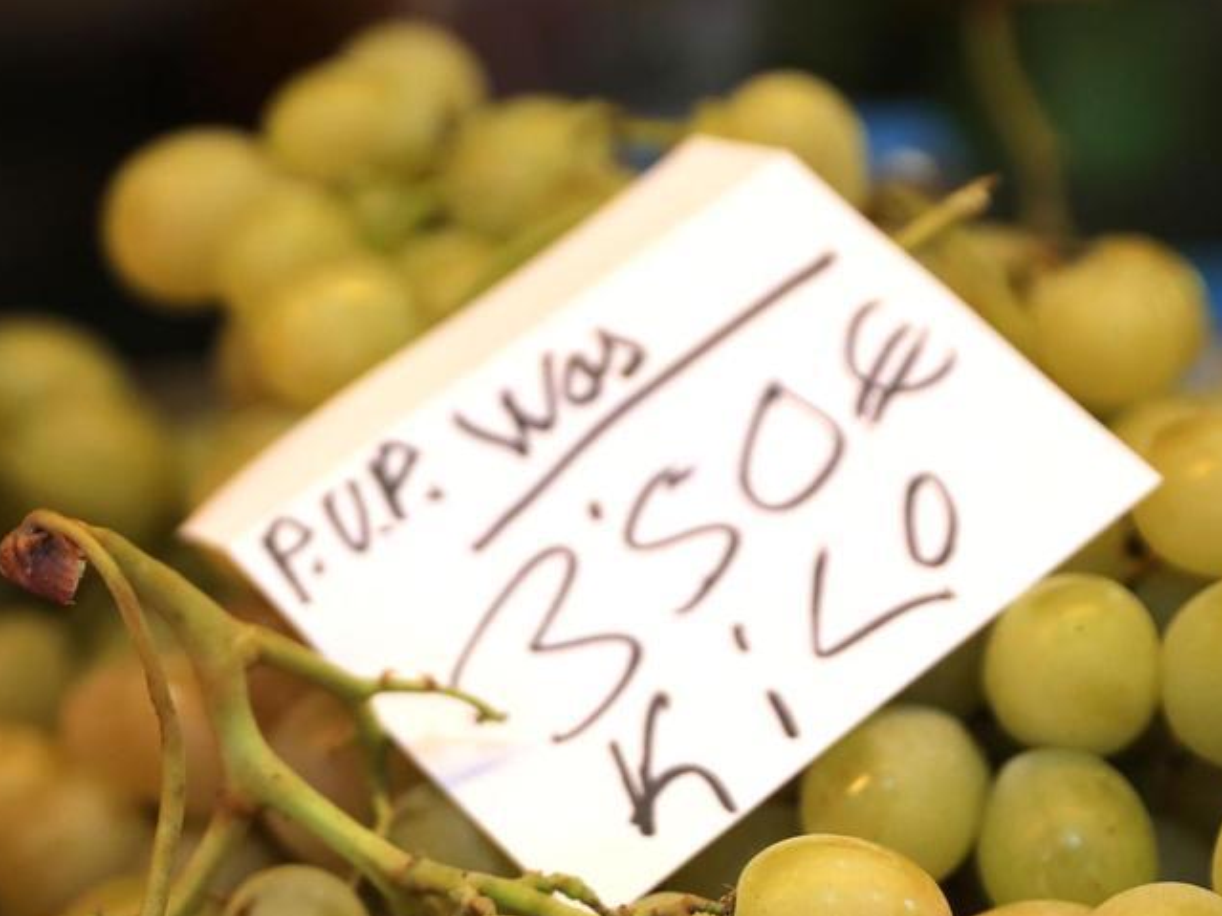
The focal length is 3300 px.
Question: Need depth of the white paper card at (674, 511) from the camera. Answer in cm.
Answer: 36.7 cm

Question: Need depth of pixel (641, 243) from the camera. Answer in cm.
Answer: 38.5 cm

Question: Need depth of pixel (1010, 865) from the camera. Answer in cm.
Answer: 33.8 cm

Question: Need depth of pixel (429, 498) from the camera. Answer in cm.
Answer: 37.2 cm

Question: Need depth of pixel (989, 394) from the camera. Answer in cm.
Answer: 36.6 cm

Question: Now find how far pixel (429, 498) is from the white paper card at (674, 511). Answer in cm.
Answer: 2.7 cm

